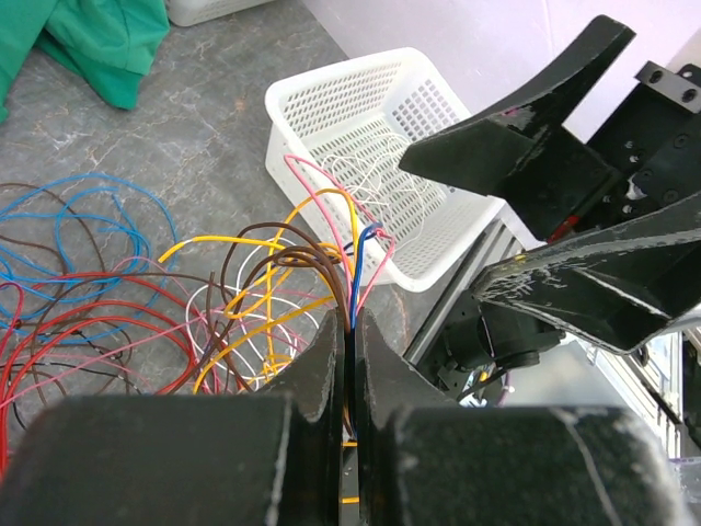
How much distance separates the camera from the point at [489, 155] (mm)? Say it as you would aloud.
two hundred twenty-one millimetres
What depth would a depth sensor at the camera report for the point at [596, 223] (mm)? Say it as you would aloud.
two hundred nineteen millimetres
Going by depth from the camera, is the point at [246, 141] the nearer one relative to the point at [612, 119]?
no
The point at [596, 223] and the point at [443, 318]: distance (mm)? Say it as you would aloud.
three hundred eighty-two millimetres
